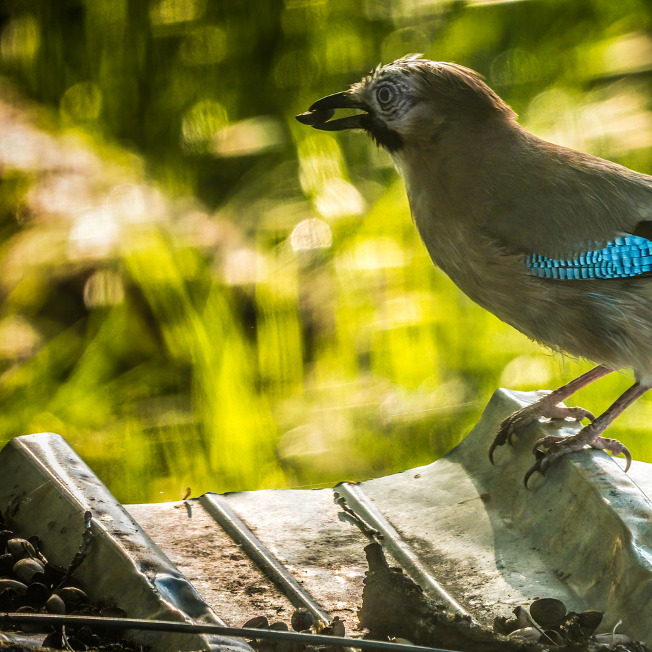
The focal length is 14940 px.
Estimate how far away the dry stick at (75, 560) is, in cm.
622.5
